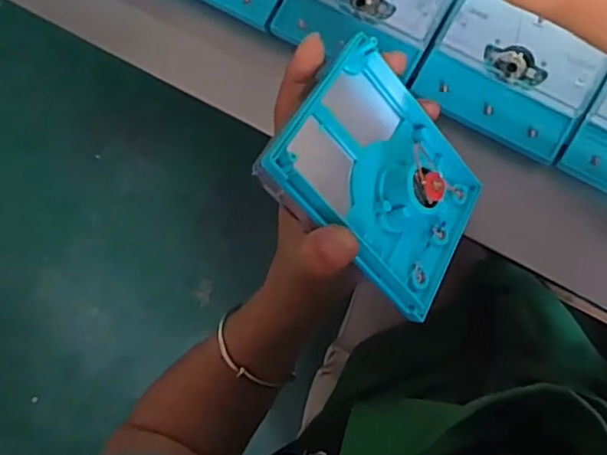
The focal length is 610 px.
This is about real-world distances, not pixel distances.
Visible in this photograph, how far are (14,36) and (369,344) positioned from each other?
1130 millimetres

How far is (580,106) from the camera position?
1.205 feet

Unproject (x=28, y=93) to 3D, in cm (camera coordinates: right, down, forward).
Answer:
(-59.1, -28.9, 130.9)

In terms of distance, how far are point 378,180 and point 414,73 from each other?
11.3 centimetres

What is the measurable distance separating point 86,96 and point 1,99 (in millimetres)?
223

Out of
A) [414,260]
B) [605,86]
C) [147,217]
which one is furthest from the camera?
[147,217]

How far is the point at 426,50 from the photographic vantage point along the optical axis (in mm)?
385

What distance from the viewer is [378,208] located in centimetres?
30.5

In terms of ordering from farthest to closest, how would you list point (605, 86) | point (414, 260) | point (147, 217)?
1. point (147, 217)
2. point (605, 86)
3. point (414, 260)

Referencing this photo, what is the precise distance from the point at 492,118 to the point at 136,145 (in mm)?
955

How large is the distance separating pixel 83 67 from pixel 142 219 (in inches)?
13.58

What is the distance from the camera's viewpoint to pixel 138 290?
124.8cm

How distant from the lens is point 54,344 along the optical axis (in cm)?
124.7

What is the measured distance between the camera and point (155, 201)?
1.226 m

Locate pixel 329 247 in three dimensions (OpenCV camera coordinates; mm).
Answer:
(11, 9, 272)

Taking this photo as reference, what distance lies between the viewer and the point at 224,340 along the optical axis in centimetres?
39.7

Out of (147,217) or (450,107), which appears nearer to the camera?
(450,107)

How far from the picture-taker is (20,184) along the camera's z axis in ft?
4.245

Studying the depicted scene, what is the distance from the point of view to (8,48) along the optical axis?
1327 millimetres

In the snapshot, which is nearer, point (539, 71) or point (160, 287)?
point (539, 71)

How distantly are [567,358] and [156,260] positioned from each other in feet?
2.664

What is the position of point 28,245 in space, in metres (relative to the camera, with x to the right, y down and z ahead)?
(-0.579, 0.038, 1.283)
